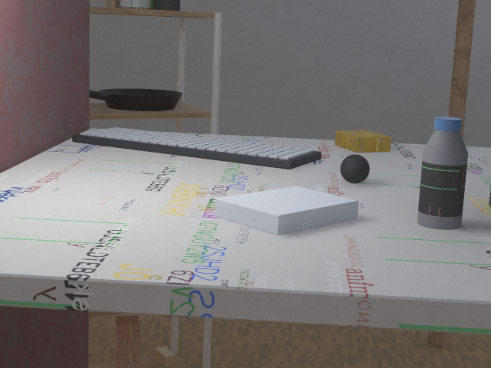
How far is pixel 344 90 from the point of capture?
467.6cm

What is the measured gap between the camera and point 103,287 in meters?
0.691

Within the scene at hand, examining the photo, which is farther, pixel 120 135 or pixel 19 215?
pixel 120 135

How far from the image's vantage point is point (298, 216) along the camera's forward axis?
0.879 metres

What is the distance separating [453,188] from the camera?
90.8cm

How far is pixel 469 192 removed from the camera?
1.138 metres

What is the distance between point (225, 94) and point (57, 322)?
352.4 cm

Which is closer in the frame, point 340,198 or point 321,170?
point 340,198

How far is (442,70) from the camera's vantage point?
14.689ft

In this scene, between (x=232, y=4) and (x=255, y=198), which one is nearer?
(x=255, y=198)

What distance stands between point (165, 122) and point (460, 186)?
426.2cm

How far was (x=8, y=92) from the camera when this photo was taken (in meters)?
1.172

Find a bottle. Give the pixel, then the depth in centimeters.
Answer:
[443,176], 90.5 centimeters

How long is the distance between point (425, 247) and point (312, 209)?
132mm

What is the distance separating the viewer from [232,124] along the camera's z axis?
16.215 ft

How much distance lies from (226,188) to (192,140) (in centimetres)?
33.9

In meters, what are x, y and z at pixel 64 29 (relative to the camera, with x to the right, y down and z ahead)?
(-0.327, -0.280, 1.447)

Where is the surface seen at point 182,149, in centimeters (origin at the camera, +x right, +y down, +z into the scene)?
(-10.5, -5.8, 134.7)
